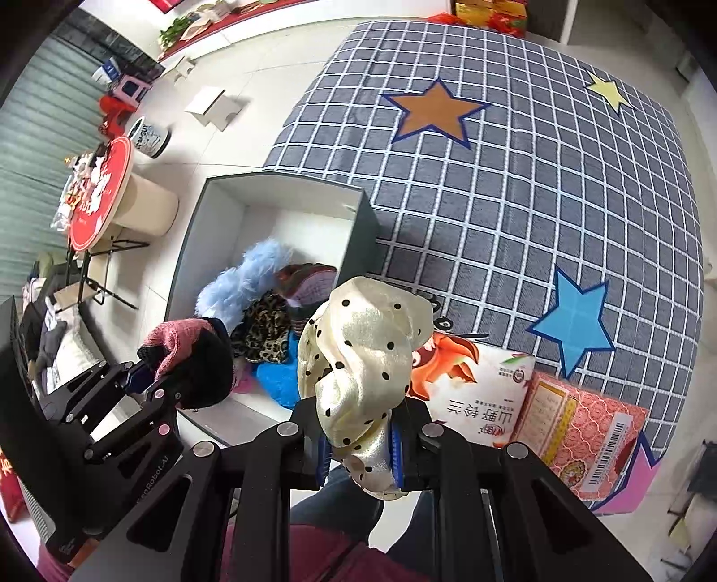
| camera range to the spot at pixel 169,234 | 117.5 cm |
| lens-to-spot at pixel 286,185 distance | 27.7 cm |
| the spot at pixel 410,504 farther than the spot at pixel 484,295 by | 52.5 cm |
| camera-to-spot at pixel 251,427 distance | 28.4 cm |
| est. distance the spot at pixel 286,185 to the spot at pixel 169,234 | 132.2 cm |
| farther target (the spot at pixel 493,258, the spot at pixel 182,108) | the spot at pixel 182,108 |
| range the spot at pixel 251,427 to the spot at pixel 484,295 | 30.5 cm |
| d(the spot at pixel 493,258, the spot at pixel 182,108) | 231.8 cm |
